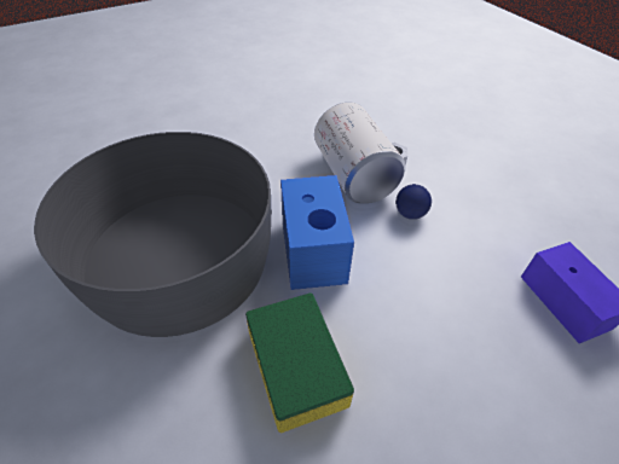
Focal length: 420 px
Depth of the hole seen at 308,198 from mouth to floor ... 0.004 metres
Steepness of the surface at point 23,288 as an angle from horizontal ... 0°
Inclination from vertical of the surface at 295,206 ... 89°
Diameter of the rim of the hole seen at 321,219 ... 0.027 metres
